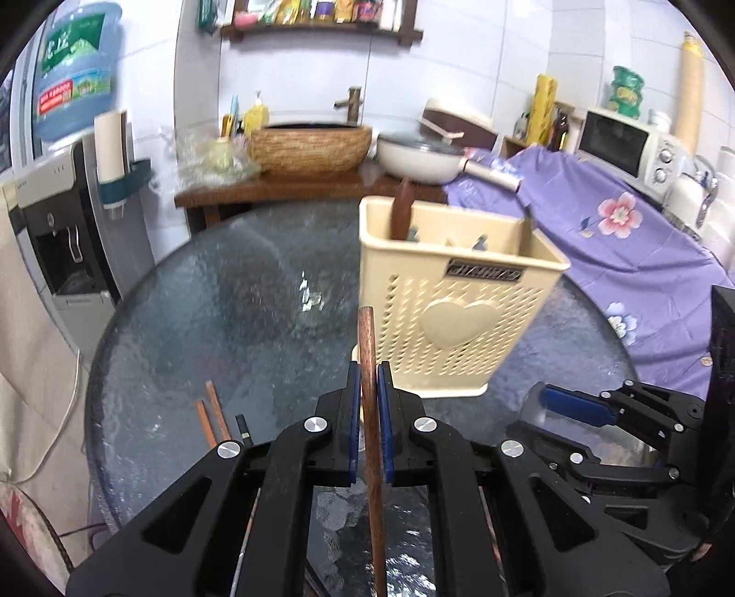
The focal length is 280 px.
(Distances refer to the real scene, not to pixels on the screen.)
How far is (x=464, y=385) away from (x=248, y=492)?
0.726ft

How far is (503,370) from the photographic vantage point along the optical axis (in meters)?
0.28

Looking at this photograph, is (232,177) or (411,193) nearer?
(411,193)

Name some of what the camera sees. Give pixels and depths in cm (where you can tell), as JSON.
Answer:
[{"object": "wooden chopstick", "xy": [368, 367], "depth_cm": 11.7}, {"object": "cream basket", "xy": [454, 316], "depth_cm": 17.8}, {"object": "round glass table", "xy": [193, 312]}]

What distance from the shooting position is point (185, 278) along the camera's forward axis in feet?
1.14

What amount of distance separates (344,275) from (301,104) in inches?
35.68

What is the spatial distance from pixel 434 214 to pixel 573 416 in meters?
0.17

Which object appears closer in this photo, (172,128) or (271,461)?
(271,461)

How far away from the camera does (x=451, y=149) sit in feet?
2.42

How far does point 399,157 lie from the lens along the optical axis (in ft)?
2.38

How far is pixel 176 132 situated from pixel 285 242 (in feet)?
1.80

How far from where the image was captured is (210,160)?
64.9 cm

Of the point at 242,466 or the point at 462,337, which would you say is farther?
the point at 462,337

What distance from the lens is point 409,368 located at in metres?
0.22

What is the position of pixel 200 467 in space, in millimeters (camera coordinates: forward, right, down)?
(55, -44, 45)

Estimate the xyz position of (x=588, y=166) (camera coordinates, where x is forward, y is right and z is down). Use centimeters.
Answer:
(69.8, 79.1, -46.6)

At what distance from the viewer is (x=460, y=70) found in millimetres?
871

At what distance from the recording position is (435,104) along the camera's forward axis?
83.3 cm
